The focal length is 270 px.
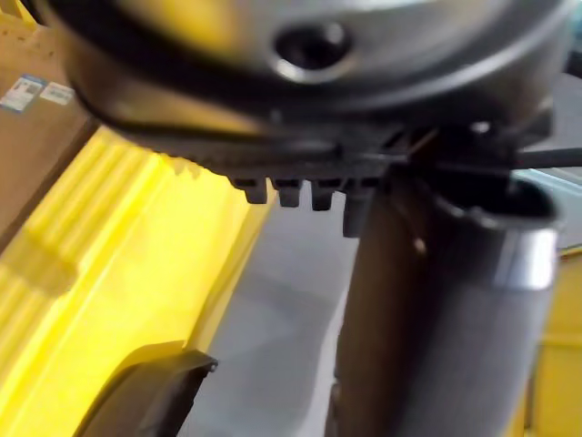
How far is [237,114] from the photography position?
0.04 m

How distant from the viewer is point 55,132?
0.37 metres

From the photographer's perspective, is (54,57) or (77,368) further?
(54,57)

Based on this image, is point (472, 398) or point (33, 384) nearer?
point (472, 398)

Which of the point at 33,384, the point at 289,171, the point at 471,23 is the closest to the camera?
the point at 471,23

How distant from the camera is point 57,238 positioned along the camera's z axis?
154 mm

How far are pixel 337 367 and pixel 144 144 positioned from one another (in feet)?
0.21

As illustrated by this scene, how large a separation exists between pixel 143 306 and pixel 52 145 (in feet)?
0.98

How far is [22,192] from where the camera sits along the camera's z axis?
336mm

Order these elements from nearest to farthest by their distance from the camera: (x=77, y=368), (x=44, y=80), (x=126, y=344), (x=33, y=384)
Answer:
(x=33, y=384) → (x=77, y=368) → (x=126, y=344) → (x=44, y=80)

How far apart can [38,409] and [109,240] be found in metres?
0.11

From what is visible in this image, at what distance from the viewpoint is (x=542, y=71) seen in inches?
1.60

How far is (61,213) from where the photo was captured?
15.8cm

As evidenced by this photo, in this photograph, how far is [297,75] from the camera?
1.63 inches

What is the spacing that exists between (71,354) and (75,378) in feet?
0.09

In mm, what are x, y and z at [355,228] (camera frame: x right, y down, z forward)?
(22, -3, 119)

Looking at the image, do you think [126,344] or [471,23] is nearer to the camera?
[471,23]

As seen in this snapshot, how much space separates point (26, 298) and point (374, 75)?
0.20 m

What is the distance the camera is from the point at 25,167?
1.140 ft

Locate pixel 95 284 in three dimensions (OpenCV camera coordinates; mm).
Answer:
(-132, 30, 169)

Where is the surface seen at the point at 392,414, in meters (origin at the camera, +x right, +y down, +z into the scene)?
(0.014, 0.029, 0.044)

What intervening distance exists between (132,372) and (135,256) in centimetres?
12.4

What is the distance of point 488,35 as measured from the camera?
0.118 feet
